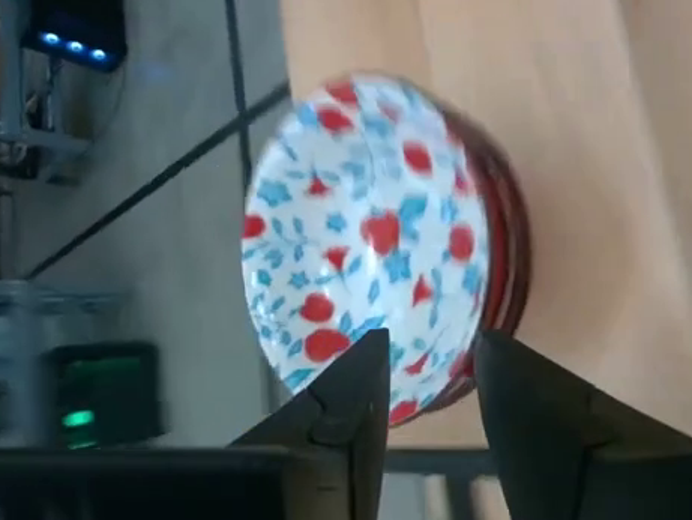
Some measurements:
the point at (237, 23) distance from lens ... 2.235 metres.
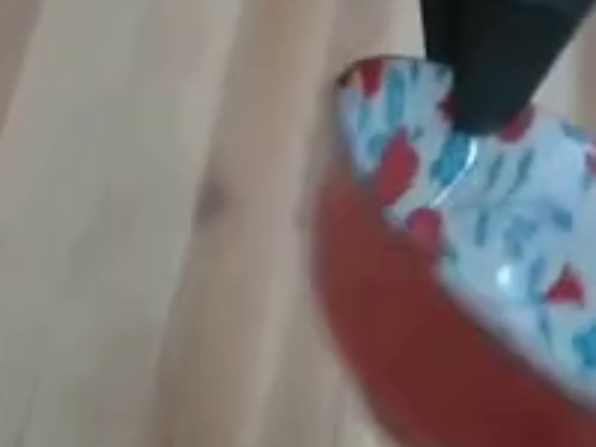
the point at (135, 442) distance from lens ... 0.362 metres.
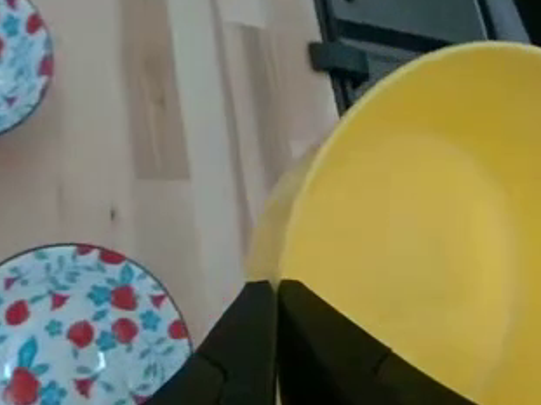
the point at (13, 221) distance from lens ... 0.320 metres.
